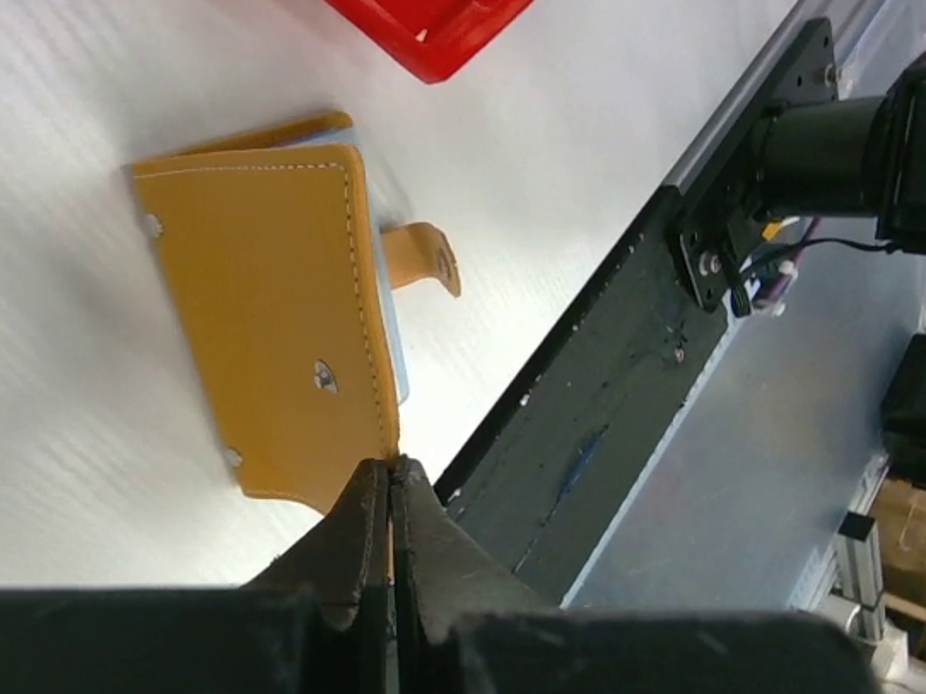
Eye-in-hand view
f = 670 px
Camera-to-red tray at (431, 23) range in meters? Round it. Leave out the unit.
0.18
Which direction and how far sideways to align the fingertips with the red tray at (431, 23) in meters? Round it. Leave out the unit. Count right as positive.
+0.01
